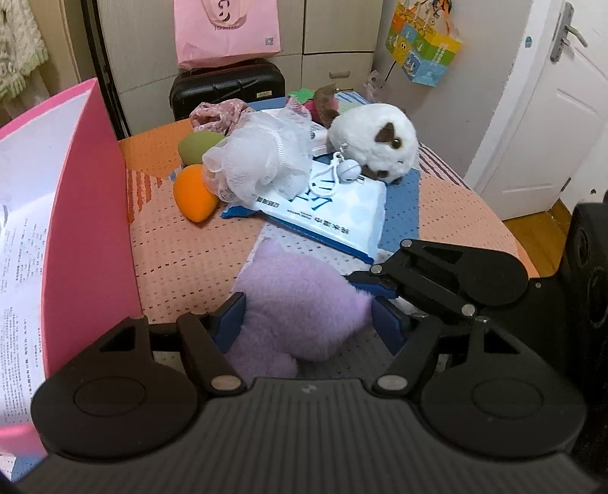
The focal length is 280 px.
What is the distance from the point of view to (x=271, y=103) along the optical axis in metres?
0.359

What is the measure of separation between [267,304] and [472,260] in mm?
112

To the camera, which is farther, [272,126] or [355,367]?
[272,126]

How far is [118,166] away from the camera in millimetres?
229

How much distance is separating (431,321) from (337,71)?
120.4 cm

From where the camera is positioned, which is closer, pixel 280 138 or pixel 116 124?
pixel 280 138

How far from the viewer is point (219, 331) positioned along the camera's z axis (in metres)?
0.110

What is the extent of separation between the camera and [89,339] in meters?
0.083

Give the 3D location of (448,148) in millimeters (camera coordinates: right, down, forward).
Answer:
(486, -294, 859)

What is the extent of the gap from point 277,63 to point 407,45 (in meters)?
0.483

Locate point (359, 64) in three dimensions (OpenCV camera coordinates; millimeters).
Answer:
(229, -743, 1064)

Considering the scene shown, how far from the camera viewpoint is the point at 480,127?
0.694 m

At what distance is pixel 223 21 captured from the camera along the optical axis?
2.089 ft

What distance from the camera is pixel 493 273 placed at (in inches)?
4.85

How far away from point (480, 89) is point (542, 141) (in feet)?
1.345

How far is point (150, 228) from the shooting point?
218mm

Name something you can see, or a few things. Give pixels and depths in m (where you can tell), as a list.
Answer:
- desk [182, 258]: 0.203 m
- black suitcase [227, 89]: 0.725 m
- purple plush [300, 304]
